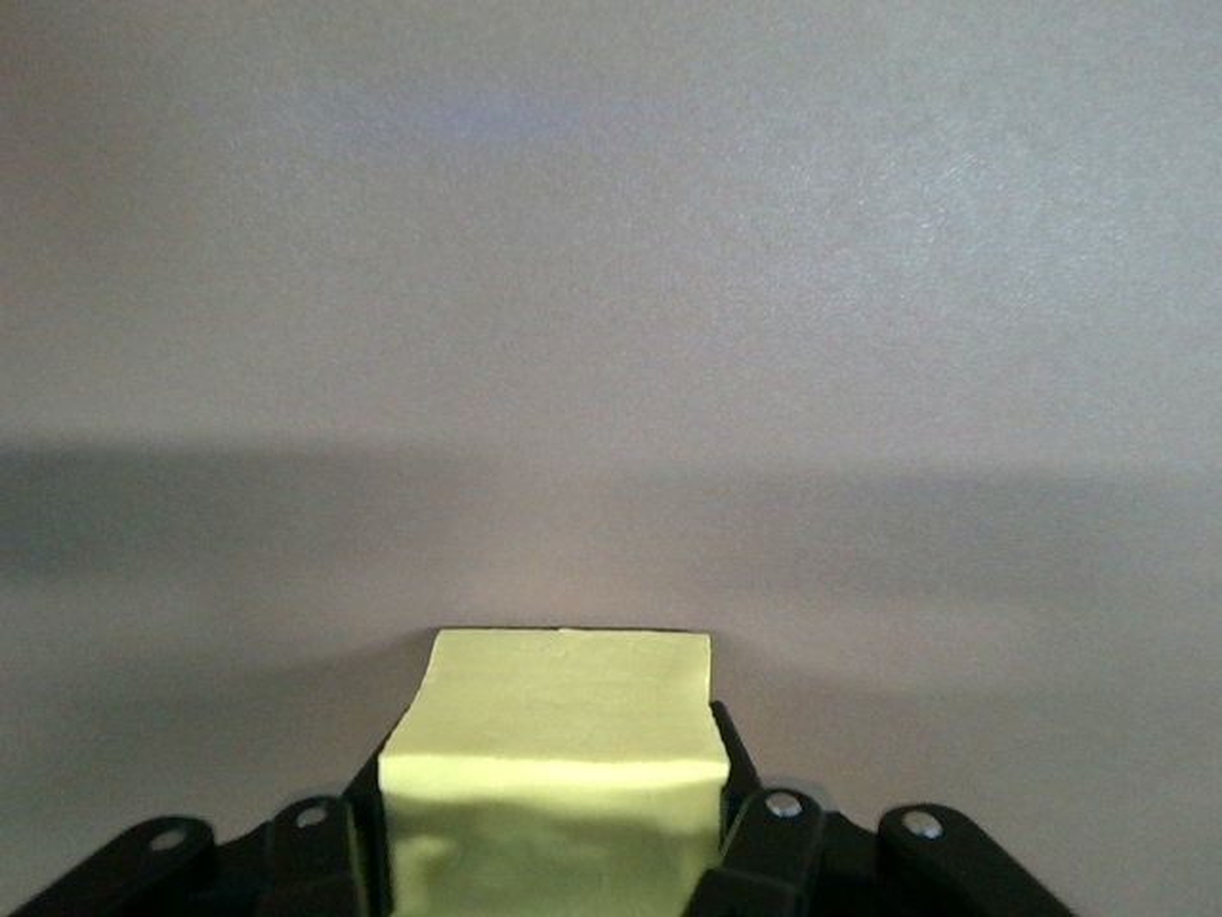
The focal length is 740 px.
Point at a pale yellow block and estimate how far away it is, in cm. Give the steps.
Location: (554, 763)
Opposite edges: (380, 773), (726, 773)
Size in pixels = 726 − 380 = 346 px
True size ≈ 5.7 cm
Depth = focal length × true size ÷ size in pixels = 740 × 5.7 ÷ 346 = 12.2 cm
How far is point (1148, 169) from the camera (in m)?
0.174
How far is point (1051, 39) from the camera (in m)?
0.168
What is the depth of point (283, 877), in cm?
9.3
